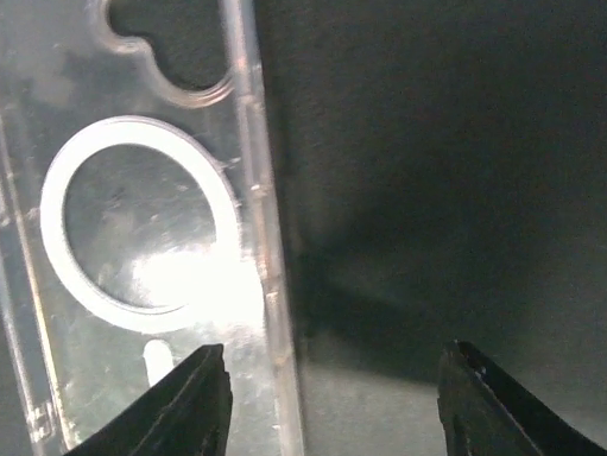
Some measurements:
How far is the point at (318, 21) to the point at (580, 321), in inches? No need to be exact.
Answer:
4
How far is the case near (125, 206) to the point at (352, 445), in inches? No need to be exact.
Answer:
3
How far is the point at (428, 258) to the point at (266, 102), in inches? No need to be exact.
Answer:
2
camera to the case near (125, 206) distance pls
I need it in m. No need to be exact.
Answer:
0.12
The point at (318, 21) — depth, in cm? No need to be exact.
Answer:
10
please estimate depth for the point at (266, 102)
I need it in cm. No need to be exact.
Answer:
11
